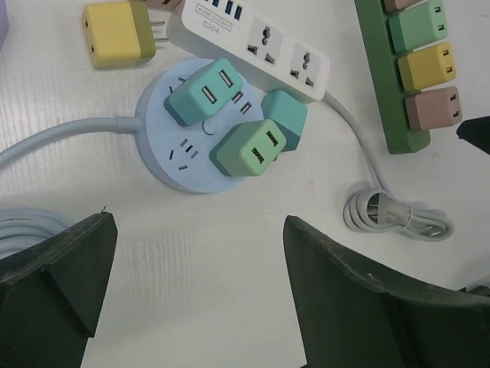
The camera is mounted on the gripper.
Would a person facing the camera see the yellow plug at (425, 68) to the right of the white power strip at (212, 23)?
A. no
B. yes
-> A
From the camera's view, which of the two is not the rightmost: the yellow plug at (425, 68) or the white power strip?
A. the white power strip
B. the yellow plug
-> A
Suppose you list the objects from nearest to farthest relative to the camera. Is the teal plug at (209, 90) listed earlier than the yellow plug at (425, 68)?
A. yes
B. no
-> A
